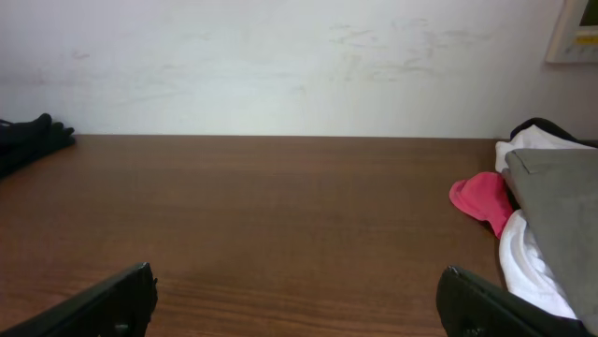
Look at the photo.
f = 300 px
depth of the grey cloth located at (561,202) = 33 cm
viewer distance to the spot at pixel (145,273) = 9 cm
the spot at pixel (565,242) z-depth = 30 cm
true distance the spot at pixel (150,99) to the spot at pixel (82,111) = 18 cm
